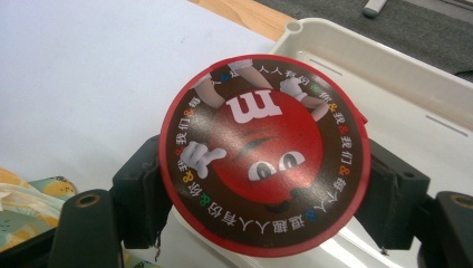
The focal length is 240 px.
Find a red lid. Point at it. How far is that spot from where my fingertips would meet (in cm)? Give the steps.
Where the fingertips would meet: pixel (255, 147), depth: about 11.2 cm
Red lid: pixel (264, 147), depth: about 7.6 cm
Ahead = object depth - fingertip depth = 7.6 - 11.2 = -3.6 cm
Right of the fingertips: about 0.0 cm
Down from the fingertips: about -0.2 cm
Distance = sqrt(ahead^2 + right^2 + down^2) = sqrt((-3.6)^2 + 0.0^2 + (-0.2)^2) = 3.6 cm
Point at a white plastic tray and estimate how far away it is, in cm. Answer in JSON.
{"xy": [413, 99], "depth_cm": 22.0}
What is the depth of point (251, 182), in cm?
7.3
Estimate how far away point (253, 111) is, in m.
0.080
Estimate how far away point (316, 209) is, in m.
0.070
